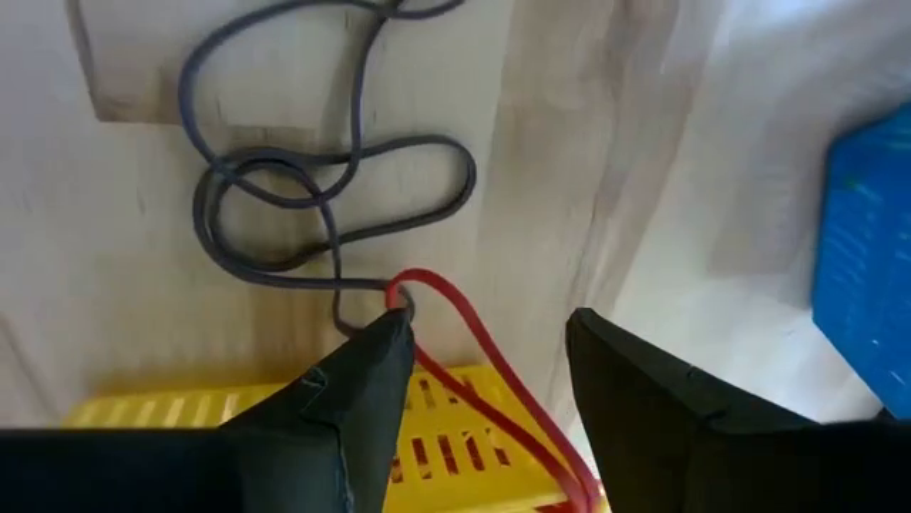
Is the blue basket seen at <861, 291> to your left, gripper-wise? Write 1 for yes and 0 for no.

0

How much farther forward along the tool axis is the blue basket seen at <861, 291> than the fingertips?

4.4 centimetres.

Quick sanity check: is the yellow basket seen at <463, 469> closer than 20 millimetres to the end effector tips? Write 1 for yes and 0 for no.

0

